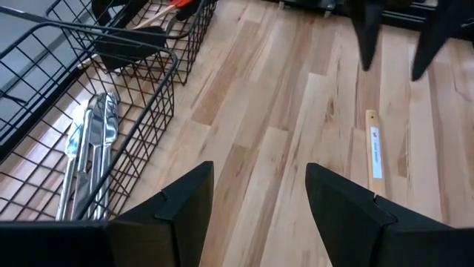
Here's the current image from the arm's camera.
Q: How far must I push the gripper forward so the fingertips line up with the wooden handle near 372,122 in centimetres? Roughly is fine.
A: 29
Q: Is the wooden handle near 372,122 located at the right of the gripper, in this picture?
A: yes
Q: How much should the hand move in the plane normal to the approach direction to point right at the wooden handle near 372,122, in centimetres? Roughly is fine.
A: right: 21, down: 6
